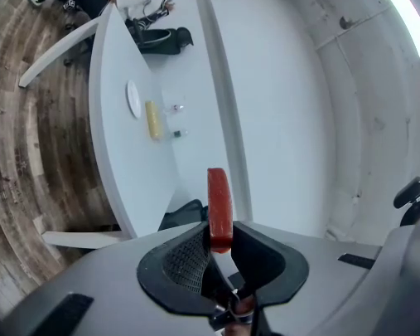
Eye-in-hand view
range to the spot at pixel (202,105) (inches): 49.0
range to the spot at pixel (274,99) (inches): 46.1
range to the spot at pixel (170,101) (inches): 47.1
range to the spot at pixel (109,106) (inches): 12.5
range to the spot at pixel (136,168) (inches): 18.1
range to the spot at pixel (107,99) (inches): 11.8
